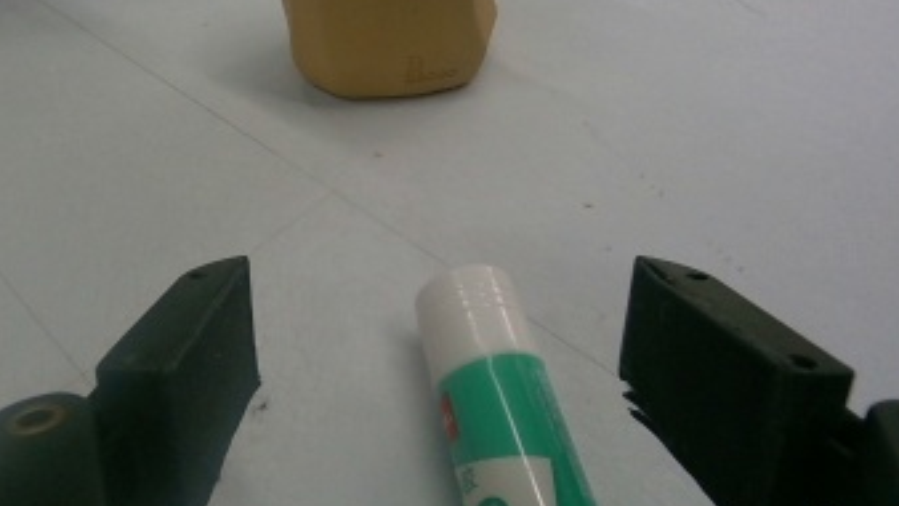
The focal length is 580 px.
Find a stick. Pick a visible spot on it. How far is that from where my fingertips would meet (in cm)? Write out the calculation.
Where the fingertips would meet: pixel (433, 296), depth ≈ 11.2 cm
Stick: pixel (504, 451), depth ≈ 11.3 cm
Ahead = object depth - fingertip depth = 11.3 - 11.2 = 0.1 cm
Right of the fingertips ≈ 1.4 cm
Down from the fingertips ≈ 3.0 cm
Distance = √(ahead² + right² + down²) = √(0.1² + 1.4² + 3.0²) = 3.3 cm
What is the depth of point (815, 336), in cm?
15.7
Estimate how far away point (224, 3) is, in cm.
28.1
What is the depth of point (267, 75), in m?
0.240
